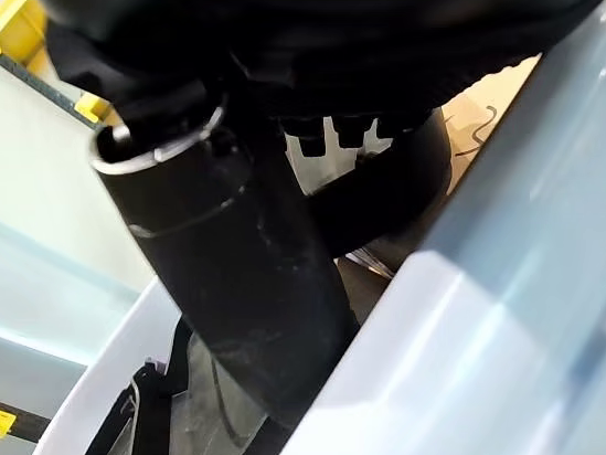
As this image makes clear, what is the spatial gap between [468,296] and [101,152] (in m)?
0.105

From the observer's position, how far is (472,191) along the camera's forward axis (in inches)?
4.44

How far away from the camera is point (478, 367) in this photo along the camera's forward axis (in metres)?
0.099

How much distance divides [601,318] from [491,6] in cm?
11.0

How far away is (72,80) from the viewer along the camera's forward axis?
0.202ft

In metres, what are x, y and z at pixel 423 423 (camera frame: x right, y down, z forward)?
(0.036, 0.058, 0.097)

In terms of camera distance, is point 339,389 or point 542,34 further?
point 339,389

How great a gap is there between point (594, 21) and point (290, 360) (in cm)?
14.8

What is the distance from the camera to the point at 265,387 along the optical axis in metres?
0.085

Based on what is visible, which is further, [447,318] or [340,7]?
[447,318]

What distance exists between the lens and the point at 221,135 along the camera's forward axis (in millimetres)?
62

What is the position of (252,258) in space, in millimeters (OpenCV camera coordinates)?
(-11, 7, 72)

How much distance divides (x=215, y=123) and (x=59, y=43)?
0.026m

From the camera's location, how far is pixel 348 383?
79mm

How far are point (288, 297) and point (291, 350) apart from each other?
1.4 cm

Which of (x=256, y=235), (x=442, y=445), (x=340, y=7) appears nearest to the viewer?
(x=340, y=7)

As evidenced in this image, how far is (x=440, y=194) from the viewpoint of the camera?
12.4cm

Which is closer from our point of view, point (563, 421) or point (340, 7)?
point (340, 7)

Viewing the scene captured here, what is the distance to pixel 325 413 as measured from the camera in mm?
76

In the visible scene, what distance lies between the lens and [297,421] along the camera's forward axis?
9.4 centimetres

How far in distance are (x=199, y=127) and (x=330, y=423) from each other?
95mm

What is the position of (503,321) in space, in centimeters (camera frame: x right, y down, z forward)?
(6.2, 2.9, 10.0)

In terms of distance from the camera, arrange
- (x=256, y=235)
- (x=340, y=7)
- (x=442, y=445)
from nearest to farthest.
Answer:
(x=340, y=7) → (x=256, y=235) → (x=442, y=445)
